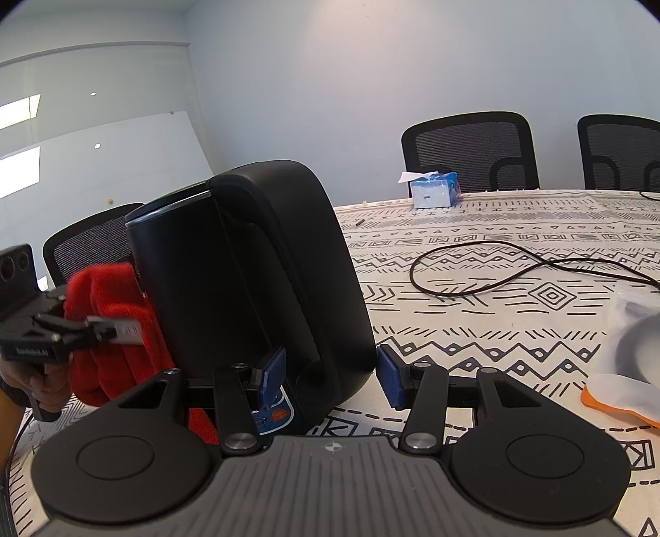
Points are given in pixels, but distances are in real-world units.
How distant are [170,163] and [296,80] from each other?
3.371 feet

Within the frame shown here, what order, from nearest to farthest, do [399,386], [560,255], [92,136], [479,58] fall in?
[399,386] → [560,255] → [479,58] → [92,136]

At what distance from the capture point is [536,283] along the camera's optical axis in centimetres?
28.7

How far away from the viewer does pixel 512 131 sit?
76.0cm

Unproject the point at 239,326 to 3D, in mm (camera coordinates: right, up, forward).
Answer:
(-44, -21, 144)

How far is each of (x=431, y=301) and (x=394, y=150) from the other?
5.121ft

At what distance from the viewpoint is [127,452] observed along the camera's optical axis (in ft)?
0.151

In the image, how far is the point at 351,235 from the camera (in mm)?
648

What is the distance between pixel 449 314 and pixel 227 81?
2.450 m

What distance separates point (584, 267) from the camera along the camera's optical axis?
0.285 meters

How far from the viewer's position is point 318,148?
184.5cm

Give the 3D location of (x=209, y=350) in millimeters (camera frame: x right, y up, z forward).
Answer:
(-61, -34, 143)

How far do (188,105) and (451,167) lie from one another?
2.172 meters

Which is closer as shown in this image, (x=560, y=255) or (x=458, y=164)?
(x=560, y=255)

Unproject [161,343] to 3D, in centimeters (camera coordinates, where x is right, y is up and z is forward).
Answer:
(-11.6, -4.1, 18.5)

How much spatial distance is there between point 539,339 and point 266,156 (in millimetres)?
2148

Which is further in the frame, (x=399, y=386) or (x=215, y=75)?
(x=215, y=75)

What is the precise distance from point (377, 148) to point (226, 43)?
1.558 metres

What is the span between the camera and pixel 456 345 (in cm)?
24.2

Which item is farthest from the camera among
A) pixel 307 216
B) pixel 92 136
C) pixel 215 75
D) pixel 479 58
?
pixel 215 75

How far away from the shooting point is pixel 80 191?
4.196ft

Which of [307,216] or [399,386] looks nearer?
[399,386]

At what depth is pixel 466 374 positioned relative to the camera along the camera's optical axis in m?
0.208
